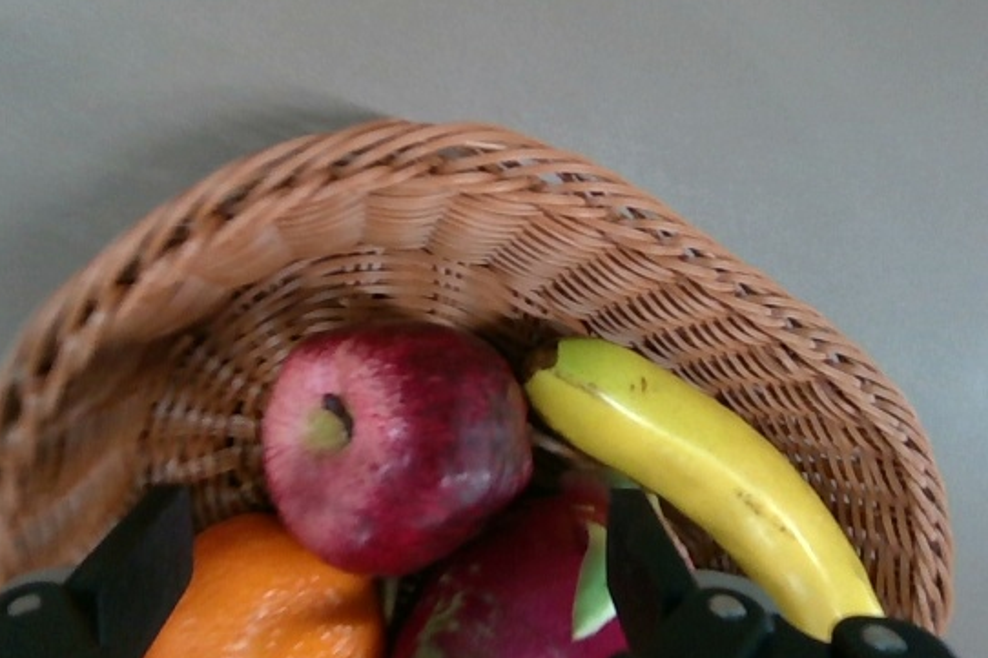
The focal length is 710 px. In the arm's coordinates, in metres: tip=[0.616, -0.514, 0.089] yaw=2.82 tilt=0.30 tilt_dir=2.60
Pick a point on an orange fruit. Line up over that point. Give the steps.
Orange fruit: pixel (263, 618)
Where the gripper would land: (385, 500)
Gap right in the image ≈ -0.032 m
Gap up in the image ≈ -0.035 m
Image right, in the arm's axes = (cos(yaw), sin(yaw)) = (cos(2.82), sin(2.82)) = (-0.949, 0.316)
Image up, in the arm's axes = (-sin(yaw), cos(yaw)) = (-0.316, -0.949)
Move = gap right × image right + gap up × image up = -0.032 × (-0.949, 0.316) + (-0.035) × (-0.316, -0.949) = (0.041, 0.023) m
Target = tip + move = (0.616, -0.514) + (0.041, 0.023) = (0.657, -0.491) m
Distance to move = √(0.041² + 0.023²) = 0.047 m
Lined up before moving (within 0.02 m)? 0.047 ≥ 0.02, so no
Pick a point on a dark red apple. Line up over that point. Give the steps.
Dark red apple: pixel (391, 445)
Where the gripper would land: (385, 500)
Gap right in the image ≈ 0.003 m
Gap up in the image ≈ 0.015 m
Image right, in the arm's axes = (cos(yaw), sin(yaw)) = (cos(2.82), sin(2.82)) = (-0.949, 0.316)
Image up, in the arm's axes = (-sin(yaw), cos(yaw)) = (-0.316, -0.949)
Move = gap right × image right + gap up × image up = 0.003 × (-0.949, 0.316) + 0.015 × (-0.316, -0.949) = (-0.008, -0.013) m
Target = tip + move = (0.616, -0.514) + (-0.008, -0.013) = (0.608, -0.527) m
Distance to move = √((-0.008)² + (-0.013)²) = 0.015 m
Lined up before moving (within 0.02 m)? 0.015 < 0.02, so yes
